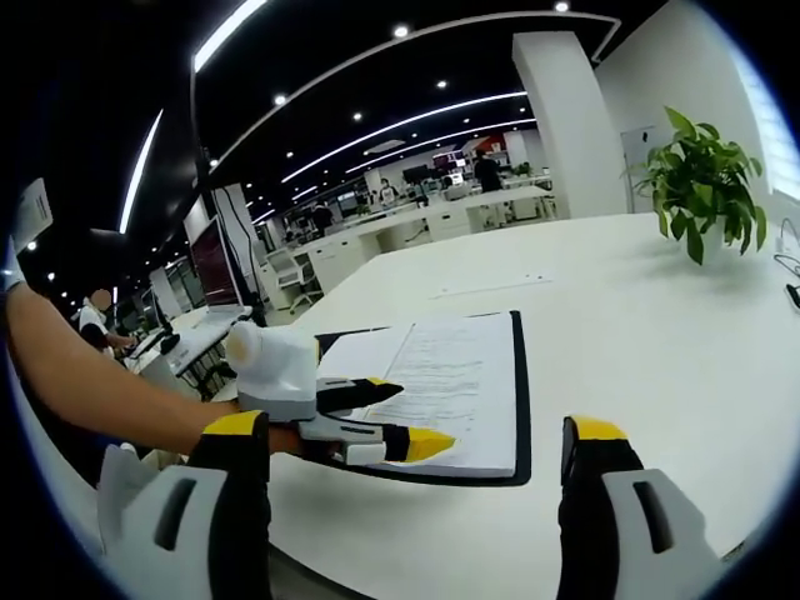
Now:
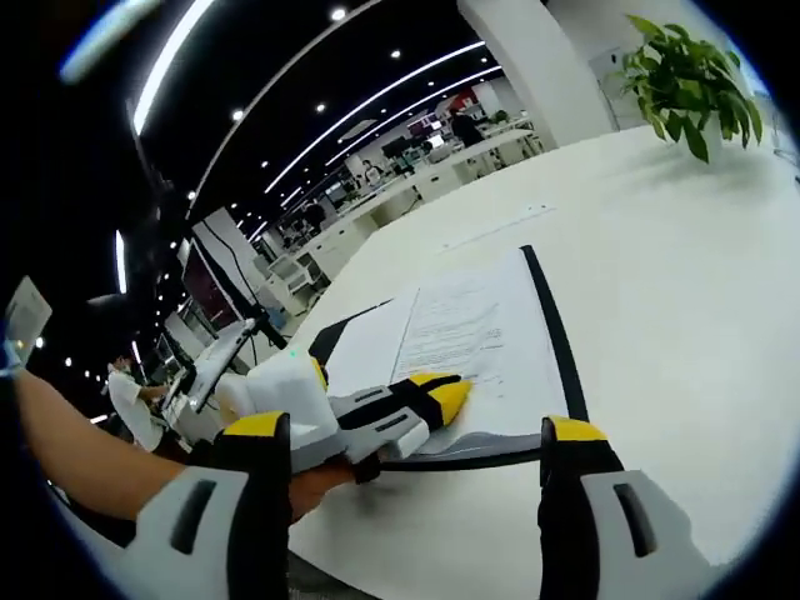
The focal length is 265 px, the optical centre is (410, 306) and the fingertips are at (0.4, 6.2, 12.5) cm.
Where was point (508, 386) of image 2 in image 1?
[475, 424]
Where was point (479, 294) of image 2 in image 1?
[465, 344]
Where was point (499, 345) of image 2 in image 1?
[475, 394]
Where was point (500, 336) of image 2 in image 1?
[477, 387]
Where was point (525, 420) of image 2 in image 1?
[486, 457]
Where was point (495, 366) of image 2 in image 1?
[468, 408]
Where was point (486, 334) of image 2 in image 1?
[466, 382]
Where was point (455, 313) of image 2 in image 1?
[441, 355]
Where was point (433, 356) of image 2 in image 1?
[414, 387]
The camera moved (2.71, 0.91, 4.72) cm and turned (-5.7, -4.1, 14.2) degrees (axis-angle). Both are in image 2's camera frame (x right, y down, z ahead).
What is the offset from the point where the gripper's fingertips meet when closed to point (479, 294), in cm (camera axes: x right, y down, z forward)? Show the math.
In image 1: (465, 344)
Lens distortion: small
With the camera's turn undone = (465, 344) rotated by (5.7, 4.1, -14.2) degrees = (489, 301)
Parallax in x = 489 - 479 = 10 px
Pixels from centre = 489 - 410 = 79 px
Depth = (focal length × move right - pixels from centre × move ahead) / parallax = (265 × 2.71 - 79 × 4.72) / 10 = (718.15 - 372.88) / 10 = 345.27 / 10 = 34.5 cm
Right of the camera ≈ 9.2 cm
Down from the camera ≈ -1.7 cm
Offset = (right, down, depth) - fingertips = (9.2, -1.7, 34.5) - (0.4, 6.2, 12.5) = (8.8, -7.9, 22.0) cm
Is that point where the fingertips would close? no
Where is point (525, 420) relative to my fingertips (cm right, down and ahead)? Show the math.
In image 1: (486, 457)
Lens distortion: too large to triangulate
Depth by eye ≈ 17.3 cm
Right of the camera ≈ 8.7 cm
Down from the camera ≈ 8.6 cm
Offset = (right, down, depth) - fingertips = (8.7, 8.6, 17.3) - (0.4, 6.2, 12.5) = (8.3, 2.4, 4.8) cm
Is that point where the fingertips would close? no
